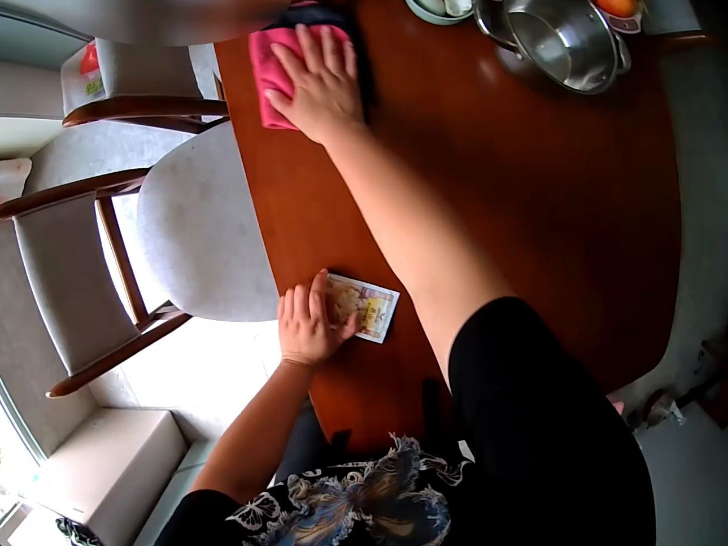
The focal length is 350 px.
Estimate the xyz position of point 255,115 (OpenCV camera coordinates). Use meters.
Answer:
(-0.150, -0.232, 0.450)

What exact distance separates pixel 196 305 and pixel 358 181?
63.3 cm

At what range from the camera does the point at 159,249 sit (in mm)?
778

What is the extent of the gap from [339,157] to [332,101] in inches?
3.30

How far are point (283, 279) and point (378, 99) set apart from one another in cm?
30.3

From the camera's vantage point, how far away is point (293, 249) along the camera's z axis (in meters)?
0.506

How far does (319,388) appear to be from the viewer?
56.3cm

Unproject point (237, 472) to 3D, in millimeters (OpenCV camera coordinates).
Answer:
(-139, 232, 335)

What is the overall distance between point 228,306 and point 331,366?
1.272 ft

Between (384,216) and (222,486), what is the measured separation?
359 millimetres

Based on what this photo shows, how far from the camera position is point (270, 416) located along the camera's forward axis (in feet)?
1.268

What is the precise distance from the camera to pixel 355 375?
0.552m

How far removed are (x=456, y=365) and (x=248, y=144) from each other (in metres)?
0.407

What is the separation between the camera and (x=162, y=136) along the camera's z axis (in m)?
1.111

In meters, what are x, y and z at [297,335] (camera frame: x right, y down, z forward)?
(-0.097, 0.093, 0.498)

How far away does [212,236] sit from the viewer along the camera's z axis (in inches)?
29.88

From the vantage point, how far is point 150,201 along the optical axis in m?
0.740

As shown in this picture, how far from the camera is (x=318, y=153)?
18.14 inches
